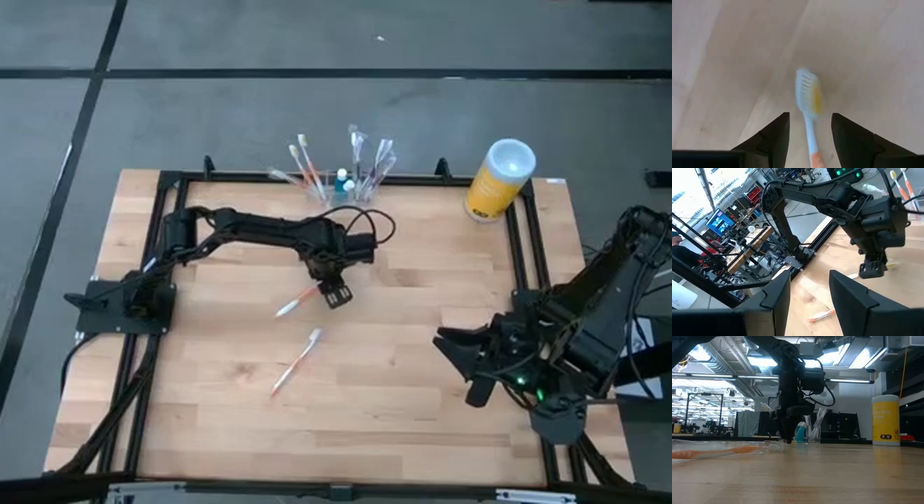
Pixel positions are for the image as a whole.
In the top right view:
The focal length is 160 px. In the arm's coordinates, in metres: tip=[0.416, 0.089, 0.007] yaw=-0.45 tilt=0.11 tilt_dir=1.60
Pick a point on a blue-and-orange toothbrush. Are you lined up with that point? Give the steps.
Blue-and-orange toothbrush: at (810, 119)
Going straight down, the gripper lands at: (809, 113)
Error right in the picture ≈ 0.000 m
Error up in the picture ≈ -0.005 m
Picture right, in the arm's axes = (cos(yaw), sin(yaw)) = (cos(-0.45), sin(-0.45)) = (0.900, -0.435)
Picture up, in the arm's axes = (-sin(yaw), cos(yaw)) = (0.435, 0.900)
Move = error right × picture right + error up × picture up = 0.000 × (0.900, -0.435) + (-0.005) × (0.435, 0.900) = (-0.002, -0.005) m
New position = tip + move = (0.416, 0.089) + (-0.002, -0.005) = (0.414, 0.084) m
Distance to move = √((-0.002)² + (-0.005)²) = 0.005 m
Lined up (within 0.02 m)? 0.005 < 0.02, so yes
